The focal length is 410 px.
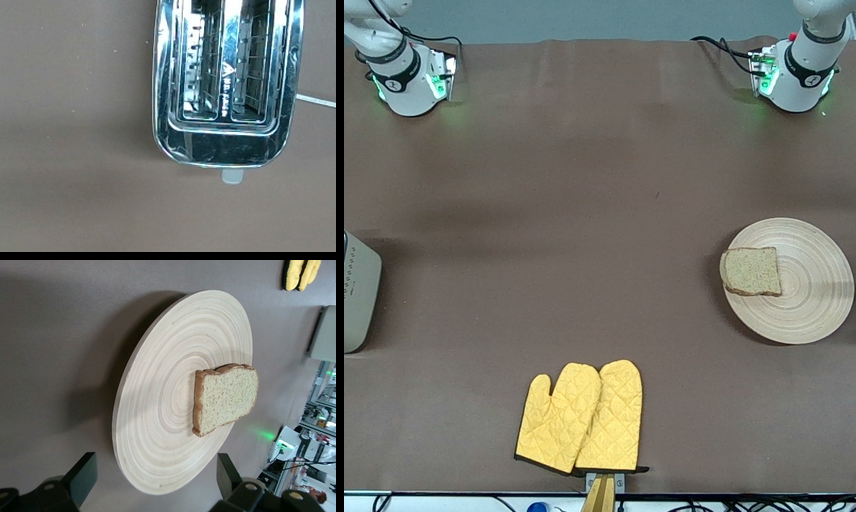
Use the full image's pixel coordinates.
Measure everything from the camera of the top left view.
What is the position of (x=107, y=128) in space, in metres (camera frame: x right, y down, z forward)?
(-0.092, 0.003, 0.622)

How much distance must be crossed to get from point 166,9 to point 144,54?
0.186 metres

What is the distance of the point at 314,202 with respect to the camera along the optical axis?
2.119 feet

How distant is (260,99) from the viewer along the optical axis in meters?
0.466

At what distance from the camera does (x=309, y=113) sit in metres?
0.623

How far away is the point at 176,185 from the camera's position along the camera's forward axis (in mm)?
638

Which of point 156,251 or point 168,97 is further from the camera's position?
point 156,251

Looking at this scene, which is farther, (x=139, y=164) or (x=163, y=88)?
(x=139, y=164)

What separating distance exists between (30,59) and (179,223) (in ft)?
1.106

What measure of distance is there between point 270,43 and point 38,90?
13.78 inches

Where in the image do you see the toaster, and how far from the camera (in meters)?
(230, 78), 0.435 meters

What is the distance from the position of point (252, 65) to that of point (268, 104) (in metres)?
0.079

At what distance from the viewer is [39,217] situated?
2.111ft

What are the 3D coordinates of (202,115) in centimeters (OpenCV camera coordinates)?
(3.8, -1.2, 45.1)

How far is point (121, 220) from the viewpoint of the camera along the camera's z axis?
64.6 cm

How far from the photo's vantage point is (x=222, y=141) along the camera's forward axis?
44.3 centimetres

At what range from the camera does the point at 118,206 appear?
2.107 ft

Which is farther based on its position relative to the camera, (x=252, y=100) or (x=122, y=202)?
(x=122, y=202)
